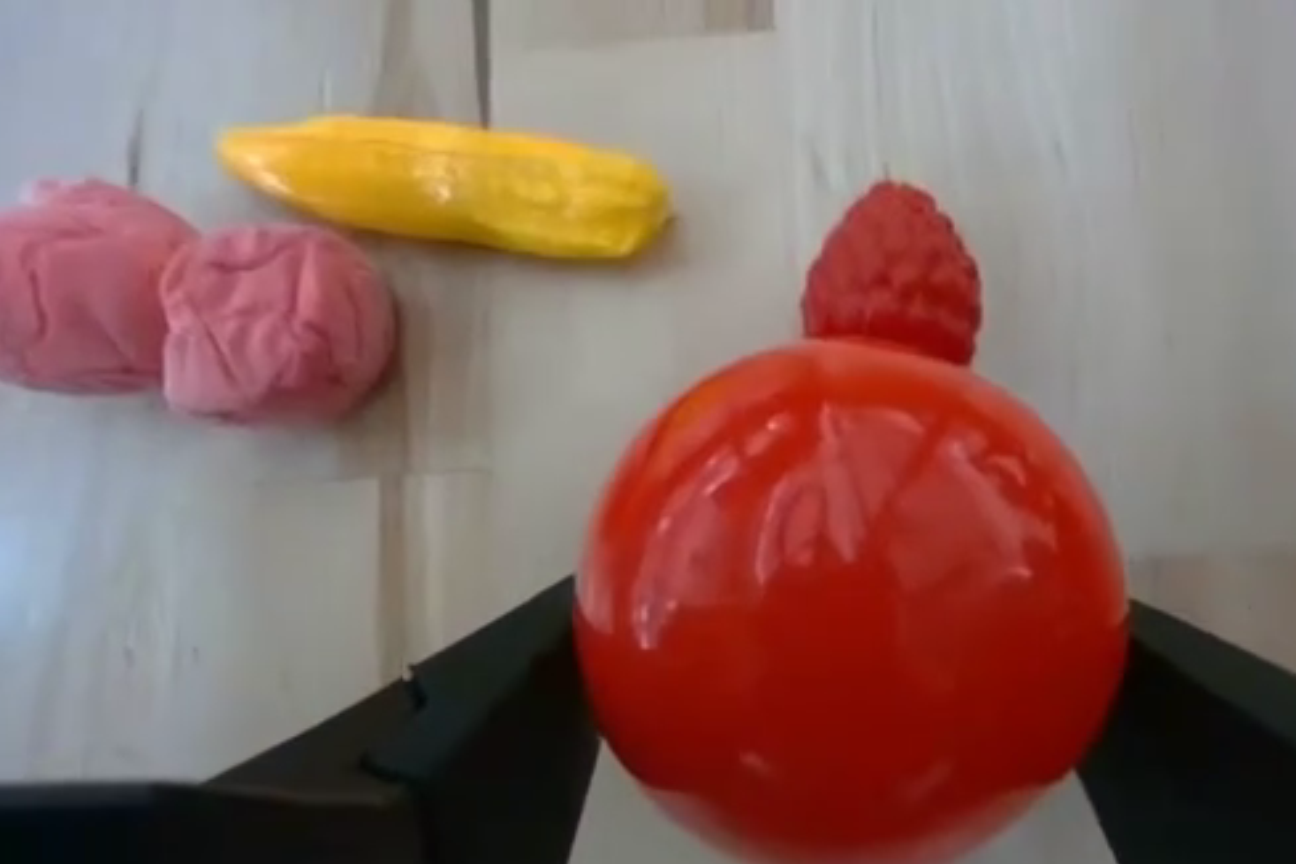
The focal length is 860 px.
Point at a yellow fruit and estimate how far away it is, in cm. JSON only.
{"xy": [526, 194], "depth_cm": 11.6}
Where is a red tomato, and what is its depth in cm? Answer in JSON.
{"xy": [852, 581], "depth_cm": 6.8}
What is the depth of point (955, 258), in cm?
10.5
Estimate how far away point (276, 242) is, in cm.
10.6
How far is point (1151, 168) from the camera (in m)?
0.122
